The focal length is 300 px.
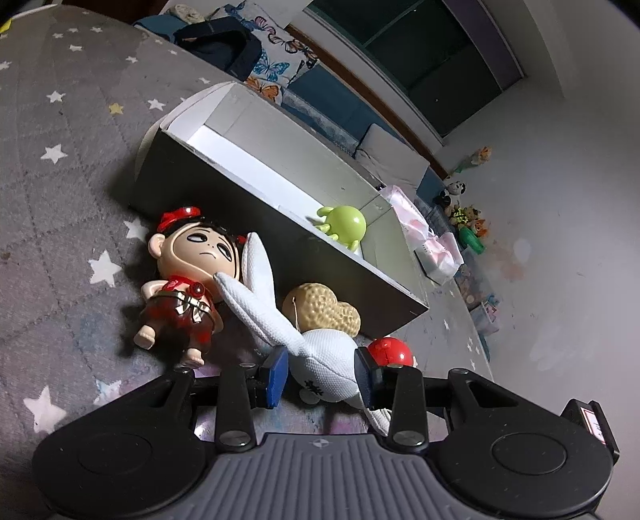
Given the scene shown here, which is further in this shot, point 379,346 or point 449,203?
point 449,203

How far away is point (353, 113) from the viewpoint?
1833mm

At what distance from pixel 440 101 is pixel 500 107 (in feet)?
2.30

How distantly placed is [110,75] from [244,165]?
0.757 feet

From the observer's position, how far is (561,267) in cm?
165.7

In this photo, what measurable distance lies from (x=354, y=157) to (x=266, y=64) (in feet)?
3.19

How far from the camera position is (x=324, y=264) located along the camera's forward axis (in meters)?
0.23

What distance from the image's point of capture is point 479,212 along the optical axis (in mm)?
2327

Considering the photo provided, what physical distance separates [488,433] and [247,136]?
0.37m

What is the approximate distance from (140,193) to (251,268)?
103 mm

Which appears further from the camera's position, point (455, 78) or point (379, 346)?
point (455, 78)

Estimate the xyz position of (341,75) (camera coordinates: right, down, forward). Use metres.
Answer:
(0.151, -1.628, 1.937)

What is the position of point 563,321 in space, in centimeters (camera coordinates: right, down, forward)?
(168.3, 28.1, 155.6)

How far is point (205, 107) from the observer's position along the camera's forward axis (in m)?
0.24

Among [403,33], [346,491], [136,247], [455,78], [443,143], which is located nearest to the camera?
[346,491]

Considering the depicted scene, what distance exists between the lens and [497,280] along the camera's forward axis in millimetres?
2058

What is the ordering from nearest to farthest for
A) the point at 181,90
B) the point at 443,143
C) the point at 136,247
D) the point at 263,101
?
1. the point at 136,247
2. the point at 263,101
3. the point at 181,90
4. the point at 443,143

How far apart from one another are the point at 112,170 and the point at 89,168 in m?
0.02

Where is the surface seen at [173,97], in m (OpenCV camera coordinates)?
(-0.196, -0.241, 0.300)

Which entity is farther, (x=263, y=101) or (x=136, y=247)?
(x=263, y=101)

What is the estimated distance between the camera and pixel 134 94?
9.75 inches

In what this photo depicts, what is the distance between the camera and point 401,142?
7.132 ft

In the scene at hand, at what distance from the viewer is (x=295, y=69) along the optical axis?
4.508 ft
